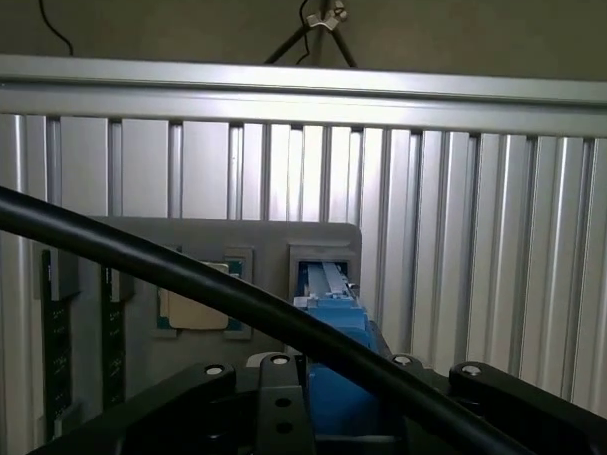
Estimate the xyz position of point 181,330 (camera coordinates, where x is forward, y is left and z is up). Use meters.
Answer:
(0.257, 0.080, -0.068)

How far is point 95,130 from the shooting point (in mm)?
254

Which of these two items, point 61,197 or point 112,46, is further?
point 112,46

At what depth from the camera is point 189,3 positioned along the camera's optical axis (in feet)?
3.414

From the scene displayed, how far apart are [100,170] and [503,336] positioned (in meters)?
0.297

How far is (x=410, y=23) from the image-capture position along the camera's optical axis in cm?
107.3

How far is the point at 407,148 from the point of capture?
0.870 ft

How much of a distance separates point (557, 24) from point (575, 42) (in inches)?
2.81

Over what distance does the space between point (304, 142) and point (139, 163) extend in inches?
4.29

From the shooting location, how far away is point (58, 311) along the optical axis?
242 mm

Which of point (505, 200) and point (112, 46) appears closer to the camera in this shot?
point (505, 200)

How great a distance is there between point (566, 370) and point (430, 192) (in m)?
0.163

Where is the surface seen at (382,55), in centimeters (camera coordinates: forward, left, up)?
(106.8, -21.4, 46.7)

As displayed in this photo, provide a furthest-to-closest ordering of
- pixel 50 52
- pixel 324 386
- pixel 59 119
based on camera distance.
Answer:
pixel 50 52 > pixel 59 119 > pixel 324 386

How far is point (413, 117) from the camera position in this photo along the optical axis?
26.4cm

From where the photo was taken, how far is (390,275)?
26.8 centimetres

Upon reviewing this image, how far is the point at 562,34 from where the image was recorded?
3.588 feet

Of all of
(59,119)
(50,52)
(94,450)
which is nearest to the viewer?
(94,450)

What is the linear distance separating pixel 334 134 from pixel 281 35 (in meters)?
0.913

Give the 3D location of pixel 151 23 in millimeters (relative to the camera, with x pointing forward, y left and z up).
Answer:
(1037, 403, 541)

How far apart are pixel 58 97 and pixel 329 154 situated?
0.180 metres

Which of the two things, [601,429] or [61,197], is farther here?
[61,197]

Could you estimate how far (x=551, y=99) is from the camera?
267 mm
